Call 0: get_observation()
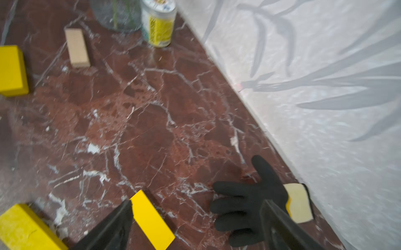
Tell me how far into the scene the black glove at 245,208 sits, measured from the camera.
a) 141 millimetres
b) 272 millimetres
b)

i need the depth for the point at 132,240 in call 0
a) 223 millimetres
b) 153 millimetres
a)

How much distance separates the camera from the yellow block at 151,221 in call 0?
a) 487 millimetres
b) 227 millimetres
b)

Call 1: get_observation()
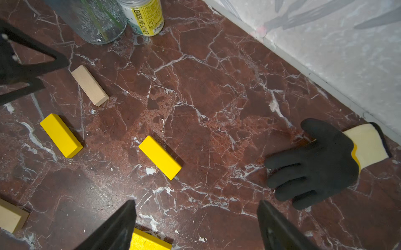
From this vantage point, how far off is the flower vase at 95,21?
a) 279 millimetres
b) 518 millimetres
a)

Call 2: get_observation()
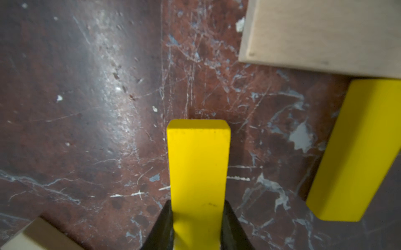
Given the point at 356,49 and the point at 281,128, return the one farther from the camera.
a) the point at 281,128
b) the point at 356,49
a)

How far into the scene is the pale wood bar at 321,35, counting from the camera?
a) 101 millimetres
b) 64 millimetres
b)

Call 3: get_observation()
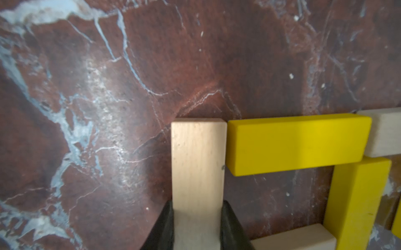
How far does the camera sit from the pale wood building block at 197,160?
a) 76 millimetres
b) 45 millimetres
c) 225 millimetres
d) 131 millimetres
a)

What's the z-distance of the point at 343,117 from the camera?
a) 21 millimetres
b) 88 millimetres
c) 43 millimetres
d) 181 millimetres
b)

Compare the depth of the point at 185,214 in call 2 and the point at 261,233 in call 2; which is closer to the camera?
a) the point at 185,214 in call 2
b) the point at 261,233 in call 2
a)

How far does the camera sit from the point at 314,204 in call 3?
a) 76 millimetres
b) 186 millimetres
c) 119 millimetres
c)

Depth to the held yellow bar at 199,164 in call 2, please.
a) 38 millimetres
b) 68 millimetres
b)

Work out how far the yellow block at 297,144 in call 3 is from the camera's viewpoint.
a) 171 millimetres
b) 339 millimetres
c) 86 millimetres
c)

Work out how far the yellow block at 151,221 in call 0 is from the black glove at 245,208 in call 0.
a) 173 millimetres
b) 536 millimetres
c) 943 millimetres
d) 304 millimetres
a)

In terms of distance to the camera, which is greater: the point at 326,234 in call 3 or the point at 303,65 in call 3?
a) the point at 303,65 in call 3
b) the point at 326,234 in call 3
b)

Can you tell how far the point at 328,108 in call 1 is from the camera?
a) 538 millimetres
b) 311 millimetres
b)

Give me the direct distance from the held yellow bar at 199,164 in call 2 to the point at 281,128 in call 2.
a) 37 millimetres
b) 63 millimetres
b)

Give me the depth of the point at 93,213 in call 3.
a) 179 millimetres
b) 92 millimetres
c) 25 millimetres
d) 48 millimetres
b)

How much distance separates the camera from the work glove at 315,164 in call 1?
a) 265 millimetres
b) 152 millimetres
a)

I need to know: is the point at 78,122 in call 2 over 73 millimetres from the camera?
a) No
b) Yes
b)

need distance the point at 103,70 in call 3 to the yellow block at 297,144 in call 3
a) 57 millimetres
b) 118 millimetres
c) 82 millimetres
b)

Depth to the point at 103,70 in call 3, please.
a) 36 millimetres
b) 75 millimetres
b)

